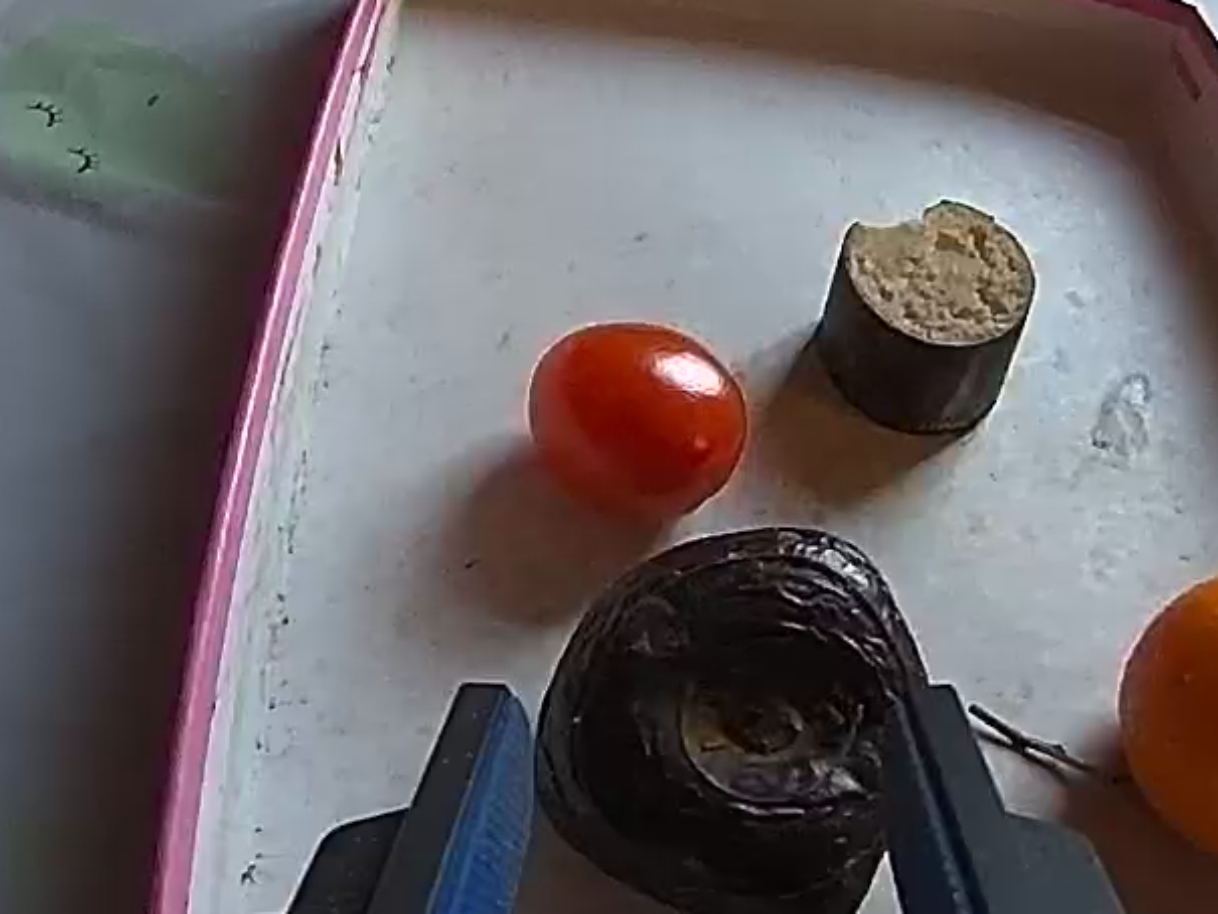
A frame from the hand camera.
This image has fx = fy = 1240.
The physical width of the tomato @ x=635, y=413 comes out to 1.2 inches.
Relative to the camera, the tomato @ x=635, y=413 sits at a depth of 6.5 inches.
